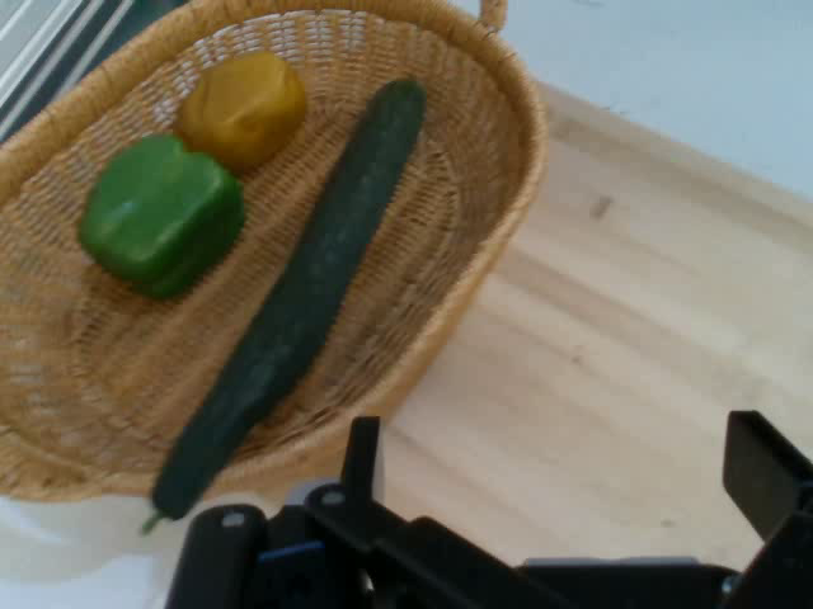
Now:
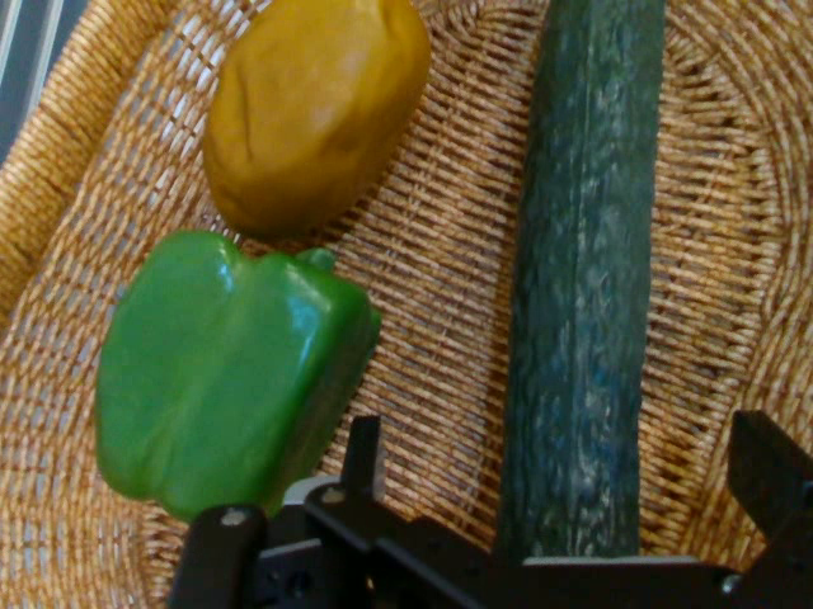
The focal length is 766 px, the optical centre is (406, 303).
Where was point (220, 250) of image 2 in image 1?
[176, 145]
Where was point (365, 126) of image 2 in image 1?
[264, 124]
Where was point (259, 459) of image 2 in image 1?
[166, 239]
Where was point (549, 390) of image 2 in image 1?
[317, 233]
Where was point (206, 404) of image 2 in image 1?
[147, 205]
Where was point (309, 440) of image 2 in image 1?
[190, 256]
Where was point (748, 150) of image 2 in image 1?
[450, 193]
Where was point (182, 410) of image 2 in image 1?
[134, 205]
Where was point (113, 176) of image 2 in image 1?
[122, 119]
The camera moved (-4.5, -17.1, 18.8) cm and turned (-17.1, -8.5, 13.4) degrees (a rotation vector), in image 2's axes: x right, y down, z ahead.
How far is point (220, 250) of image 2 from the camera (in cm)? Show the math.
In image 1: (176, 145)
Lens distortion: small
With the camera's turn undone = (176, 145) rotated by (17.1, 8.5, -13.4) degrees = (219, -52)
Shift in y = -52 - 250 = -302 px
Pixels from centre = -52 - 303 = -355 px
Depth = (focal length * move down - pixels from centre * move ahead) / shift = (766 * (-17.1) - (-355) * 18.8) / (-302) = (-13098.6 - (-6674)) / (-302) = -6424.6 / (-302) = 21.3 cm
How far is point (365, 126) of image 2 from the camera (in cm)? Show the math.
In image 1: (264, 124)
Lens distortion: small
With the camera's turn undone = (264, 124) rotated by (17.1, 8.5, -13.4) degrees = (300, -104)
Shift in y = -104 - 126 = -230 px
Pixels from centre = -104 - 303 = -407 px
Depth = (focal length * move down - pixels from centre * move ahead) / shift = (766 * (-17.1) - (-407) * 18.8) / (-230) = (-13098.6 - (-7651.6)) / (-230) = -5447 / (-230) = 23.7 cm
